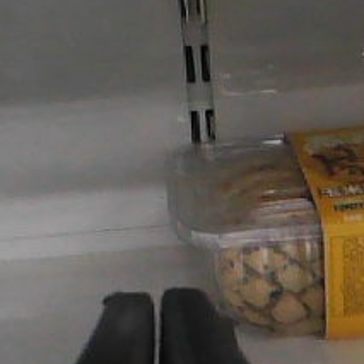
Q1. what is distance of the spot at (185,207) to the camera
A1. 52.4 centimeters.

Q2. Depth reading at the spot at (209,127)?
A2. 63.2 centimeters.

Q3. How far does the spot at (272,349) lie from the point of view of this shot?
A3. 52.5 centimeters.

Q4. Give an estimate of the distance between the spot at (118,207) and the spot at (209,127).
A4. 9.6 centimeters.

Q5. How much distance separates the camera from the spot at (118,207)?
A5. 65.6 centimeters.

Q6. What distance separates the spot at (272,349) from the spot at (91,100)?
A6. 22.7 centimeters.

